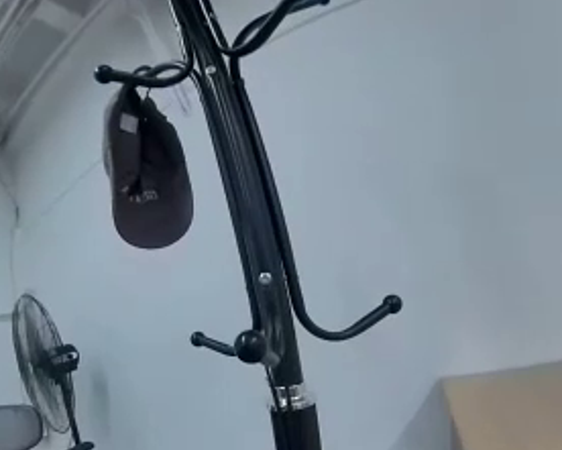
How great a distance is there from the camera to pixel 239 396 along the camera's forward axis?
1190 millimetres

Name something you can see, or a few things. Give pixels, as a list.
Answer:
- silver ring (290,398)

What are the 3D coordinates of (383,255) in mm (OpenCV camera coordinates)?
(346, 90, 1086)

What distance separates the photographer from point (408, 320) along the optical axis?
102.0 cm

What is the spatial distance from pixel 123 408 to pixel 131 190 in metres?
1.584

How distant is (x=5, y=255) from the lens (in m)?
1.917

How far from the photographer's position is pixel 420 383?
0.966 metres

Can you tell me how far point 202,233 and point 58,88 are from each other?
5.822 feet

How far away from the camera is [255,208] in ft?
1.074

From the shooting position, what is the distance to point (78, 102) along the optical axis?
184.8 cm

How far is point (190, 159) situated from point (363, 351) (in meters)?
1.093

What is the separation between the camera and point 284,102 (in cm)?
130.5

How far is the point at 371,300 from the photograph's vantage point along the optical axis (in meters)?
1.073

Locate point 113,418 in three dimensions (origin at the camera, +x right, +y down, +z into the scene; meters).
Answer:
(-0.996, 1.160, 1.430)

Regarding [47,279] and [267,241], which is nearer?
[267,241]

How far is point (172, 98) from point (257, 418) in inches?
62.24

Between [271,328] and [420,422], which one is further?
[420,422]

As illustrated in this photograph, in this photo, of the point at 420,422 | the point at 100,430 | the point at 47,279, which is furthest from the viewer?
the point at 47,279
